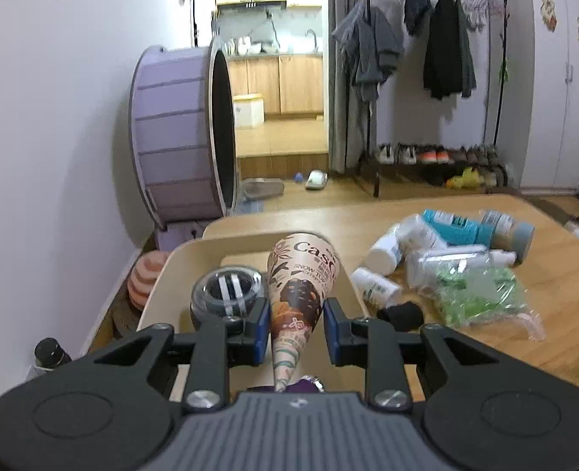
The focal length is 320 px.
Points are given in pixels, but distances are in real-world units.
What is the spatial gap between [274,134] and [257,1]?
5.794 feet

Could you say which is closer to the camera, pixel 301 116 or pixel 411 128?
pixel 411 128

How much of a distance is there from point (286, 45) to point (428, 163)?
98.25 inches

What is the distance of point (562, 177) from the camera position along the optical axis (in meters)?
1.717

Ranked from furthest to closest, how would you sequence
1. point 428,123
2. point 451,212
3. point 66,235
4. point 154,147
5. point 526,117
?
point 428,123 → point 526,117 → point 154,147 → point 66,235 → point 451,212

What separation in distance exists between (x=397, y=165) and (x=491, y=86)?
989mm

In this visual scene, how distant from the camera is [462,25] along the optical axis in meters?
1.330

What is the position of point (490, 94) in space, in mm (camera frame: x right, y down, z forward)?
(1471, -1030, 1857)

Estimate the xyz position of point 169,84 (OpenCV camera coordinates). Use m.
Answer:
(-0.398, -0.495, 0.921)

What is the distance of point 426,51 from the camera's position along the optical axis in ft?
5.712

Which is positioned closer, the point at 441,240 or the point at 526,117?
the point at 441,240

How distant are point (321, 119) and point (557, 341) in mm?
3381

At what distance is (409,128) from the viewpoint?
6.620 ft

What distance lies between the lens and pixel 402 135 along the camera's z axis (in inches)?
80.11

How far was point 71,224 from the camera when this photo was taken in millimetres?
764

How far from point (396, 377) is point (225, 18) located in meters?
4.077

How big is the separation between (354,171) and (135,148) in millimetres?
1504

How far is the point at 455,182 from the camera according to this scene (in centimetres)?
192.1

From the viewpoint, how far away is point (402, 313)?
259 mm

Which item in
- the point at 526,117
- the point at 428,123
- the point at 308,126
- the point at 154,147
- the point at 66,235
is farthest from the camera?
the point at 308,126

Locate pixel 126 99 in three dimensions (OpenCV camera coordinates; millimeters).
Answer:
(-661, -541, 1089)

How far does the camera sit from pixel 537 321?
0.230 metres

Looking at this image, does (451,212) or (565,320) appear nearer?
(565,320)
